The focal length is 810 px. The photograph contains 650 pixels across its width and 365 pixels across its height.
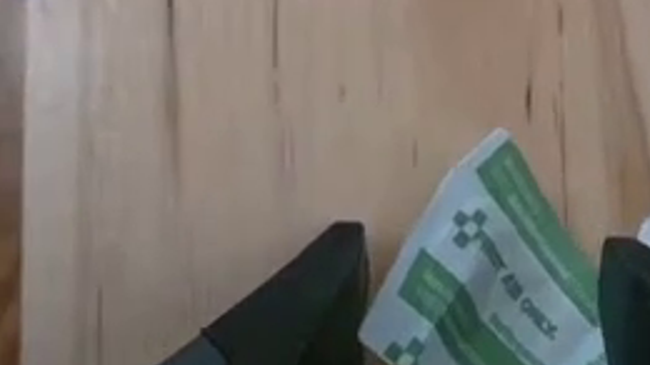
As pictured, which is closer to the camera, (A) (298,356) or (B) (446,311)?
(A) (298,356)

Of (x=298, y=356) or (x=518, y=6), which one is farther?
(x=518, y=6)

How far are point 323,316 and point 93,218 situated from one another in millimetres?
40

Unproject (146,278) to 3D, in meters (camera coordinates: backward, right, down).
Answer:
(-0.108, -0.022, 0.012)

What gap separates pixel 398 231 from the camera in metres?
0.12

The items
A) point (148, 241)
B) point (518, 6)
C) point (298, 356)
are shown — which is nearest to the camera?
point (298, 356)

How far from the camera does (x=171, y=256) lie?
0.11 metres

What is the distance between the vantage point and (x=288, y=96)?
0.12 meters

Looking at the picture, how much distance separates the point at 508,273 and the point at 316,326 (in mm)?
51

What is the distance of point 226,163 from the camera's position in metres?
0.11

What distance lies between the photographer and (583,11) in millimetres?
141

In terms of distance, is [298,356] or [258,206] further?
[258,206]

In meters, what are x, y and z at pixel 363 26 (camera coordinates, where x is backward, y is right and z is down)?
(-0.124, 0.006, -0.024)

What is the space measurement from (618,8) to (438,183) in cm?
5.4

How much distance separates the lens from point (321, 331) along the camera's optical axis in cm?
7.9

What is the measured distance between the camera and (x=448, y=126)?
126 millimetres

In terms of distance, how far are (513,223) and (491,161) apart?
0.034 feet

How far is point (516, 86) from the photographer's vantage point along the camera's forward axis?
13.2cm

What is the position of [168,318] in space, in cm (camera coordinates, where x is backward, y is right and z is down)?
(-10.8, -2.0, 1.7)

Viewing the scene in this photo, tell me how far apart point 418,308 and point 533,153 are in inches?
1.38

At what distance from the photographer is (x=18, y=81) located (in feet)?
0.35

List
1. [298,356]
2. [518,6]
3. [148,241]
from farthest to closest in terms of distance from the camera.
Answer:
[518,6] → [148,241] → [298,356]
